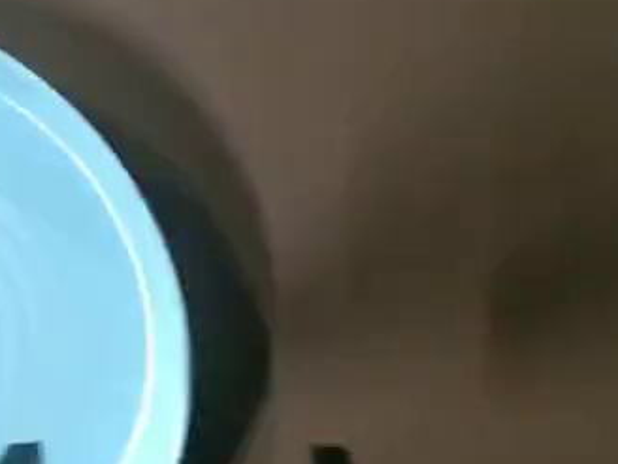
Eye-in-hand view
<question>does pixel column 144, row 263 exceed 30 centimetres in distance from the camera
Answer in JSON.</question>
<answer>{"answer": false}</answer>
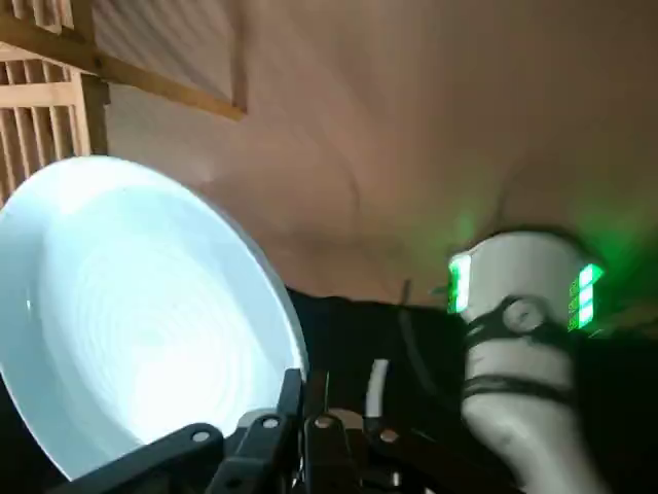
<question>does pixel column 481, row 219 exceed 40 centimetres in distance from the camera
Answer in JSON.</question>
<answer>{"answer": true}</answer>
